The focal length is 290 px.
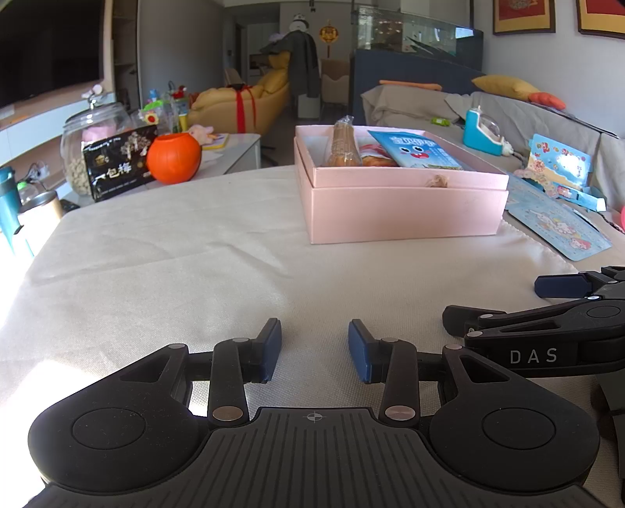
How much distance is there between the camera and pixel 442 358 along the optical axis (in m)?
0.090

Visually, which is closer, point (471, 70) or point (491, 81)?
point (491, 81)

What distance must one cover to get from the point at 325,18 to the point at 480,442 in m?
5.971

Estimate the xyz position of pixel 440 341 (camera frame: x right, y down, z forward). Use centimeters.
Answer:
(7.8, 5.1, 16.1)

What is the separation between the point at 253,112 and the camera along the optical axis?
1.762 m

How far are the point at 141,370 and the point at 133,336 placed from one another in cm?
10.6

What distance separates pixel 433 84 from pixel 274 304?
2.065 metres

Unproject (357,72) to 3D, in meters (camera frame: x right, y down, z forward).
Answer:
(0.298, -1.256, 1.689)

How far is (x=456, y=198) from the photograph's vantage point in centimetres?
23.9

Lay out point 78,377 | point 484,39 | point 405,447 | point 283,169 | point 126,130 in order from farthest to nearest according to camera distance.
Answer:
point 484,39
point 126,130
point 283,169
point 78,377
point 405,447

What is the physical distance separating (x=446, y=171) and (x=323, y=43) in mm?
5705

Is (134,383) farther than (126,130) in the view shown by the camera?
No

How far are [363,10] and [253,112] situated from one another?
1125mm

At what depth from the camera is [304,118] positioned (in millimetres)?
3910

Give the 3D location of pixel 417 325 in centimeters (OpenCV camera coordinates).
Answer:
(6.6, 4.3, 17.3)

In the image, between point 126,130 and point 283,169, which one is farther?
point 126,130

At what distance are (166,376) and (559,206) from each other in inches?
32.93

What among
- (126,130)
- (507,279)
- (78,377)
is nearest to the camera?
(78,377)

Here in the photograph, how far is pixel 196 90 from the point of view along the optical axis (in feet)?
11.868

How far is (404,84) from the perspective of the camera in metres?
1.616

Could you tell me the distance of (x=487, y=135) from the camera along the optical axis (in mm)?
927

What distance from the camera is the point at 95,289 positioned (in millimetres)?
192

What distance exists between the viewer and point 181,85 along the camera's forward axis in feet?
10.398
